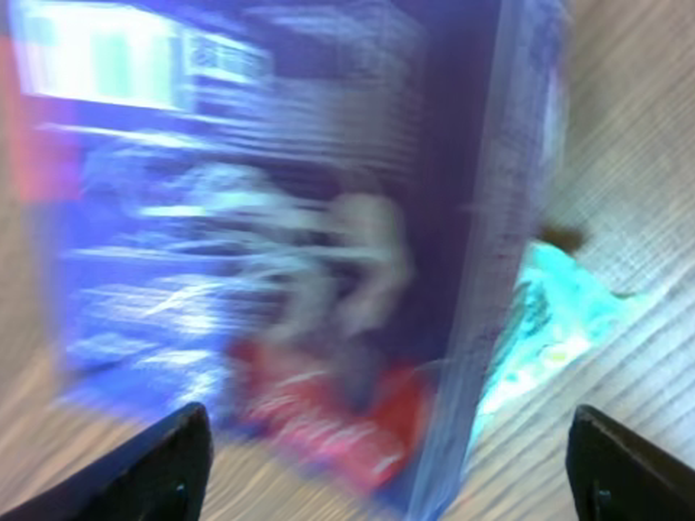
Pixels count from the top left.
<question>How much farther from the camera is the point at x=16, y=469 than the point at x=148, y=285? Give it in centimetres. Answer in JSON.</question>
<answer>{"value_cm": 5.0}</answer>
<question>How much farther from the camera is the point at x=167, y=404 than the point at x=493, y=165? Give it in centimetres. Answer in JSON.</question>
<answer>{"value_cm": 6.0}</answer>
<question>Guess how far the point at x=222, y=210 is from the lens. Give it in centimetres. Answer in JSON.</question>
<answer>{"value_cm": 17.0}</answer>
